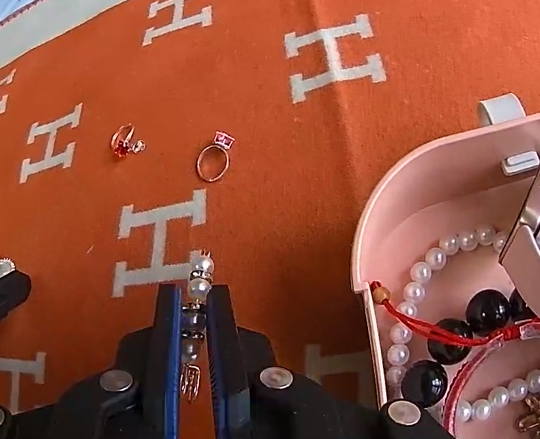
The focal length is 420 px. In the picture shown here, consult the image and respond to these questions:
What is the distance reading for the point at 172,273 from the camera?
0.174 m

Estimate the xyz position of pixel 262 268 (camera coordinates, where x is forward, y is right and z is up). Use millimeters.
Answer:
(163, -3, -19)

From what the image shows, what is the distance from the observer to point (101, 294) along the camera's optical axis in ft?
0.593

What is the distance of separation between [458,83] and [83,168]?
0.197m

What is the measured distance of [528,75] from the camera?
0.154 m

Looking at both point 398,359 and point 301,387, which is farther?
point 398,359

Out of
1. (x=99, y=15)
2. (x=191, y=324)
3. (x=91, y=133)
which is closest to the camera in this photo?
(x=191, y=324)

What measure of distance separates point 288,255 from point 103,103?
146 mm

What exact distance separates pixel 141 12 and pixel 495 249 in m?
0.249

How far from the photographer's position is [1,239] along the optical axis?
214mm

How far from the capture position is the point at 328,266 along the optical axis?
6.16 inches

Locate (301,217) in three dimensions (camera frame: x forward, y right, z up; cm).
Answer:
(16.6, 1.3, 0.1)

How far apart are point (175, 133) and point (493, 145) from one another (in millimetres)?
146

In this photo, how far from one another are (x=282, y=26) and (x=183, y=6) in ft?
0.244

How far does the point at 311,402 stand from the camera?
7.6cm

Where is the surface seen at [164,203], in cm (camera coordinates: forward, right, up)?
(18.7, -4.9, 0.7)

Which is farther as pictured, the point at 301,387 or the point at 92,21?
the point at 92,21

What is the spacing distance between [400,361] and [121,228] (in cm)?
13.8

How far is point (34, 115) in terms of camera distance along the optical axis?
242 mm

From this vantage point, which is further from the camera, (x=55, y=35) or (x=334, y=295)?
(x=55, y=35)

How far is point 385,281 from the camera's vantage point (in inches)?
5.60

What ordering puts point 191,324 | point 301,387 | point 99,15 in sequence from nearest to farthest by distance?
point 301,387 < point 191,324 < point 99,15

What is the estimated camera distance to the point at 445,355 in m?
0.119
